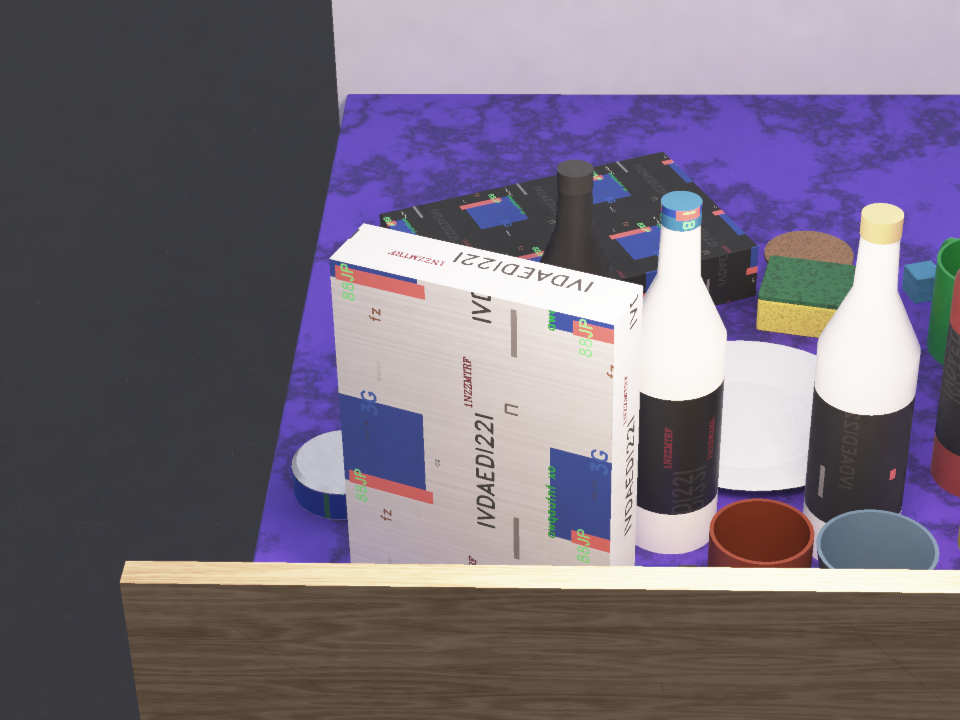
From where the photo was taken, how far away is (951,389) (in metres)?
1.663

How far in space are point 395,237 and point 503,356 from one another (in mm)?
120

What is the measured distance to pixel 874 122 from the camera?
2239 millimetres

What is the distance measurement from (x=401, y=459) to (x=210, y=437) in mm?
1439

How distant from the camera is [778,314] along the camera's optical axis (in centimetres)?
189.5

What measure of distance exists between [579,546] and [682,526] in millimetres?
170

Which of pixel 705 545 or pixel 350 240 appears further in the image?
pixel 705 545

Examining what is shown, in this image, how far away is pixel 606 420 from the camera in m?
1.419

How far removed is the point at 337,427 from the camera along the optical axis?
180.1 cm

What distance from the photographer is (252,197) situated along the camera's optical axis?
3.476m

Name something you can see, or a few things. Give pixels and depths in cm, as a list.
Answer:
- cube [919, 281]: 193.0 cm
- box [484, 405]: 145.9 cm

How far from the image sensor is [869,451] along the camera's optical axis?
1.566m

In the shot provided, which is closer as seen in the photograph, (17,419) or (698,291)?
(698,291)

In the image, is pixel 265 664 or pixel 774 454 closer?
pixel 265 664

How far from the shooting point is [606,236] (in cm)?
194.8

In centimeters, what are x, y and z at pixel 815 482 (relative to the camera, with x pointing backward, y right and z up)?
(-160.9, 25.9, -9.5)

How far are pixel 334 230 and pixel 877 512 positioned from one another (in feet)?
2.350

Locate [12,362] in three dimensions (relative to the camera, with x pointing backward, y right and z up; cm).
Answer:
(-308.7, -69.3, -0.4)
